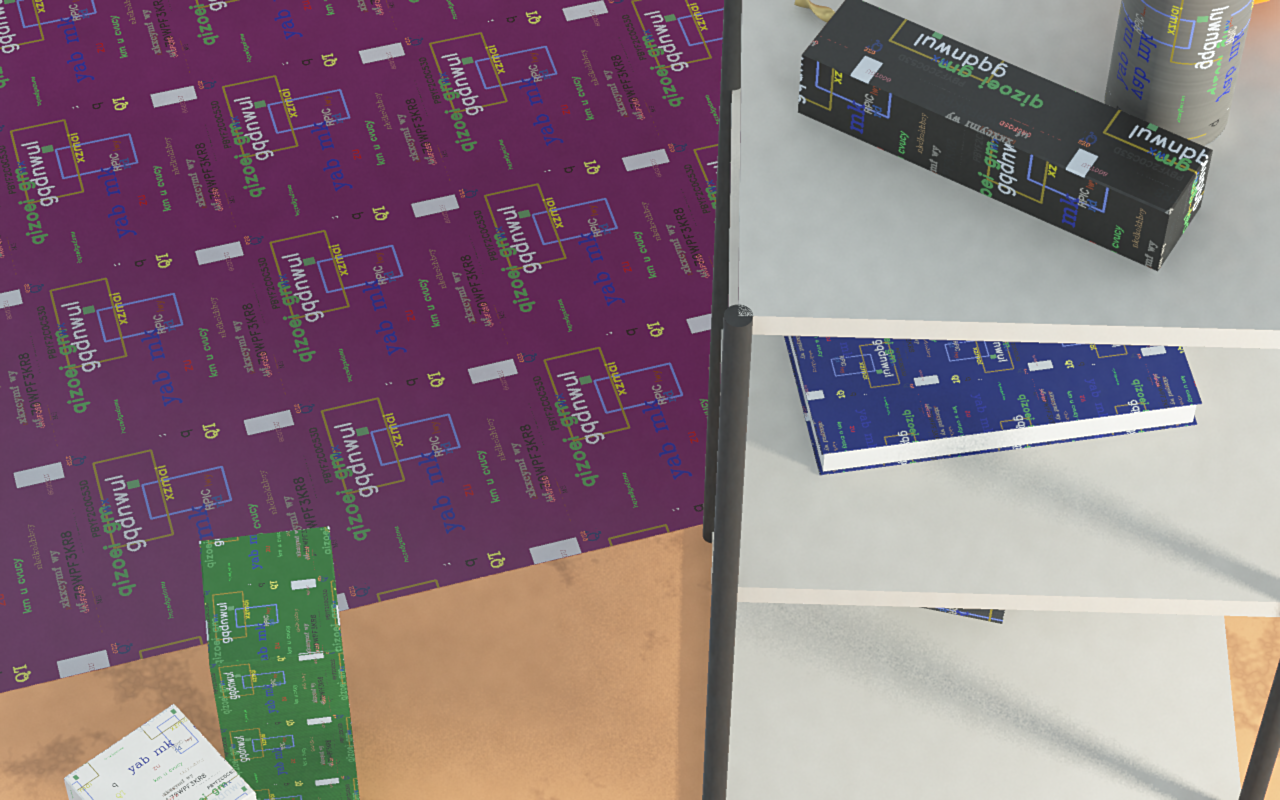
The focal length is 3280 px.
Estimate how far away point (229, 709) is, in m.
1.74
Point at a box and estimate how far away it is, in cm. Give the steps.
Pixel: (1004, 132)
Edges: (809, 46), (1194, 214)
Size in pixels = sqrt((1194 - 809)^2 + (214 - 46)^2) = 420 px
Physical size: about 17.5 cm
Depth = focal length * physical size / size in pixels = 3280 * 17.5 / 420 = 136.7 cm
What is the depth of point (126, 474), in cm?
285.9
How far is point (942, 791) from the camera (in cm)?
164.7
